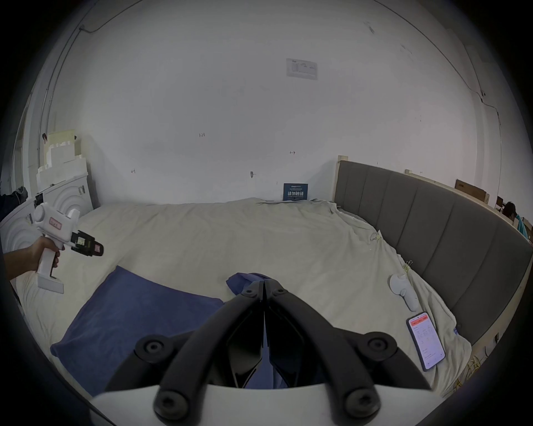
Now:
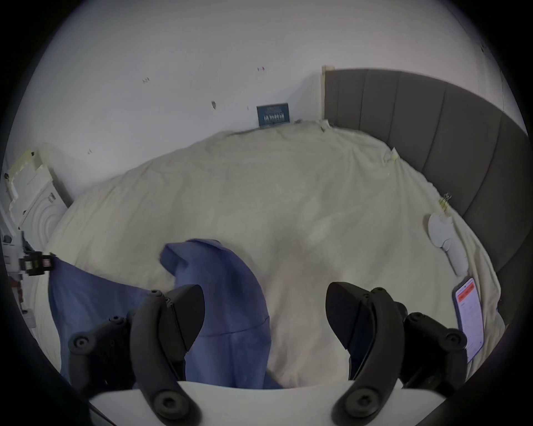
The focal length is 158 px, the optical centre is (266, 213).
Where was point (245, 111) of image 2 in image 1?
[274, 184]
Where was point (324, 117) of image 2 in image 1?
[334, 199]
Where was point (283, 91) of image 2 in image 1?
[306, 173]
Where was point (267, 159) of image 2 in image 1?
[291, 232]
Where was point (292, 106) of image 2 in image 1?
[311, 186]
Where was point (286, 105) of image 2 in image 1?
[306, 185]
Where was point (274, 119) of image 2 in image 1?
[295, 195]
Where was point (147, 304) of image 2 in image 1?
on the gripper
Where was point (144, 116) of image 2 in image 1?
[193, 165]
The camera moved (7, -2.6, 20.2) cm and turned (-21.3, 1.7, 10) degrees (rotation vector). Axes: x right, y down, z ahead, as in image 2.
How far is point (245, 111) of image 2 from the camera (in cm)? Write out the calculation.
Same point in image 1: (274, 184)
Lens distortion: too large to triangulate
Depth by eye ≈ 73.1 cm
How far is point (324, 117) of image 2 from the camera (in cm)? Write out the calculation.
Same point in image 1: (334, 199)
Lens distortion: too large to triangulate
Depth by eye ≈ 71.5 cm
